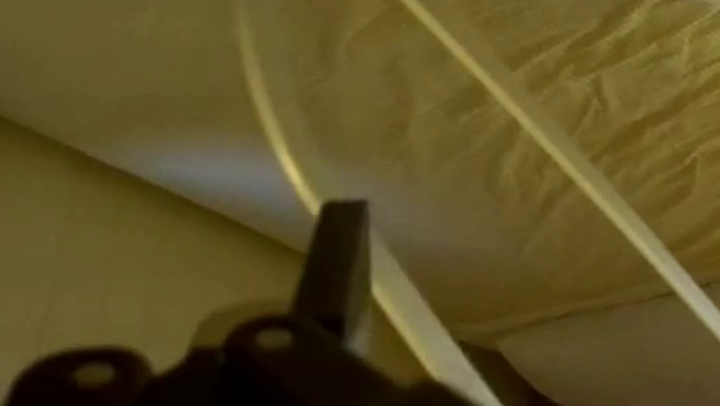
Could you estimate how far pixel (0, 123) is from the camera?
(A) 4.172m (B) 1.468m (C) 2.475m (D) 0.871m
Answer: (B)
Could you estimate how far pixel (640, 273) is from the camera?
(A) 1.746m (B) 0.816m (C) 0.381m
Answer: (A)
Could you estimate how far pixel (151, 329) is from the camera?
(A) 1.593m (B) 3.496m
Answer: (A)
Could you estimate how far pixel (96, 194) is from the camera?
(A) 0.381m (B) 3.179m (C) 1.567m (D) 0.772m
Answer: (C)
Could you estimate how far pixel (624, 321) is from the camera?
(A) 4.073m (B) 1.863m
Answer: (B)
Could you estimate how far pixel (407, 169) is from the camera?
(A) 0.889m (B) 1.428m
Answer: (B)
